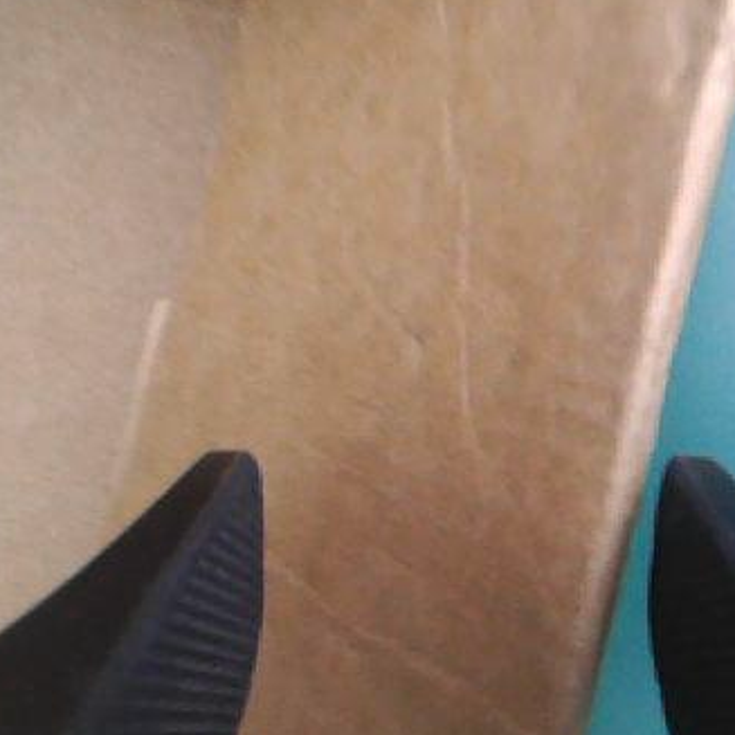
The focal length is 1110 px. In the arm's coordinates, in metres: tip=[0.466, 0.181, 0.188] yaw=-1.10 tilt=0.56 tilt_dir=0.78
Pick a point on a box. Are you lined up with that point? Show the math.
Box: at (194, 104)
Where the gripper would land: (542, 488)
Gap right in the image ≈ -0.074 m
Gap up in the image ≈ 0.078 m
Image right, in the arm's axes = (cos(yaw), sin(yaw)) = (cos(-1.10), sin(-1.10)) = (0.454, -0.891)
Image up, in the arm's axes = (-sin(yaw), cos(yaw)) = (0.891, 0.454)
Move = gap right * image right + gap up * image up = -0.074 * (0.454, -0.891) + 0.078 * (0.891, 0.454) = (0.036, 0.101) m
New position = tip + move = (0.466, 0.181) + (0.036, 0.101) = (0.502, 0.282) m
Length of the move = sqrt(0.036^2 + 0.101^2) = 0.107 m
Lined up (within 0.02 m)? 0.107 >= 0.02, so no
